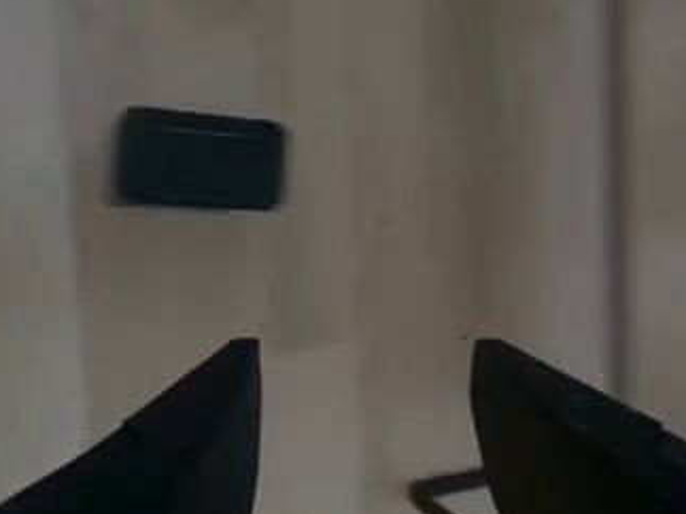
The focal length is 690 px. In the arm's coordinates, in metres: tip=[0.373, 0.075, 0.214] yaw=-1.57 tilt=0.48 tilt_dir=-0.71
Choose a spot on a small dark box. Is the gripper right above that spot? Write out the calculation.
Small dark box: at (200, 160)
Going straight down, the gripper lands at: (174, 291)
Error right in the image ≈ -0.004 m
Error up in the image ≈ 0.049 m
Image right, in the arm's axes = (cos(yaw), sin(yaw)) = (cos(-1.57), sin(-1.57)) = (0.001, -1.000)
Image up, in the arm's axes = (-sin(yaw), cos(yaw)) = (1.000, 0.001)
Move = error right × image right + error up × image up = -0.004 × (0.001, -1.000) + 0.049 × (1.000, 0.001) = (0.049, 0.004) m
Goal = tip + move = (0.373, 0.075) + (0.049, 0.004) = (0.422, 0.079) m
Distance to move = √(0.049² + 0.004²) = 0.049 m
Lined up (within 0.02 m)? 0.049 ≥ 0.02, so no
